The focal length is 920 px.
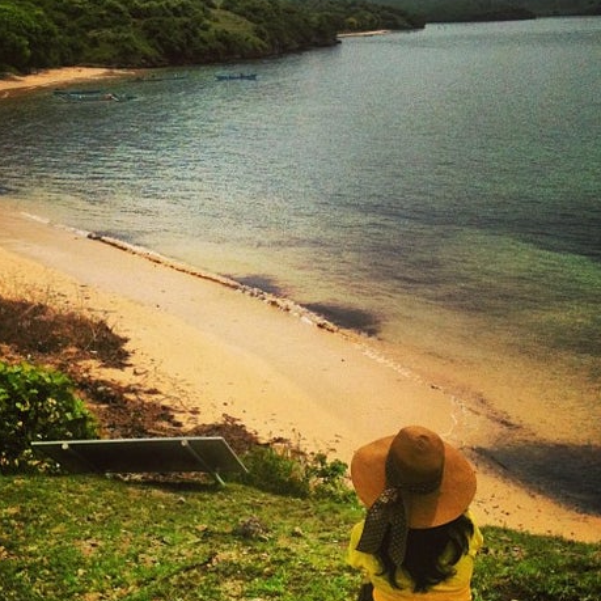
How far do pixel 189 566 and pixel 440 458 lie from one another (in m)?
1.61

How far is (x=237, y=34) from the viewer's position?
12.6m

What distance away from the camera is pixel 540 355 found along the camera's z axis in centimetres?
858

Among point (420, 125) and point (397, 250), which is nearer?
point (397, 250)

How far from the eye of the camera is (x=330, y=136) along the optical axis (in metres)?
14.7

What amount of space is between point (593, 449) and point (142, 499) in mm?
3727

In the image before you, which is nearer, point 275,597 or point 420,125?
point 275,597

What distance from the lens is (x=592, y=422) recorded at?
754 cm

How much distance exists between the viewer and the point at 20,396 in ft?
17.0

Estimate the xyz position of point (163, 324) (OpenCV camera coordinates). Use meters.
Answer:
(-1.17, 0.20, 7.76)

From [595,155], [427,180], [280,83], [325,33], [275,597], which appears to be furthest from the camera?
[280,83]

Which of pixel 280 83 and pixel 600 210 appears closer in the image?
pixel 600 210

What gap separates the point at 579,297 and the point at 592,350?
5.49 feet

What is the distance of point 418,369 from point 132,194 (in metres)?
4.10

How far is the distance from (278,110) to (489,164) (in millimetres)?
4623

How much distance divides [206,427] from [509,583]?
8.43 ft

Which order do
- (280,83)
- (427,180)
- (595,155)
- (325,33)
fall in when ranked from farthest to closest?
(280,83)
(427,180)
(325,33)
(595,155)

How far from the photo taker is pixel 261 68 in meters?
16.1

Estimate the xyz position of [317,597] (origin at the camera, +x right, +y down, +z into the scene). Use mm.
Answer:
(78, 1370, 4256)

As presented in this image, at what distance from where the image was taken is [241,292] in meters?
9.71

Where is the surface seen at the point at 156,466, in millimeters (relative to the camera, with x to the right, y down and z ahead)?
(-795, 918, 5069)

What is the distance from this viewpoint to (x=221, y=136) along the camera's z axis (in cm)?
1385

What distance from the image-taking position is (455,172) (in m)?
13.7
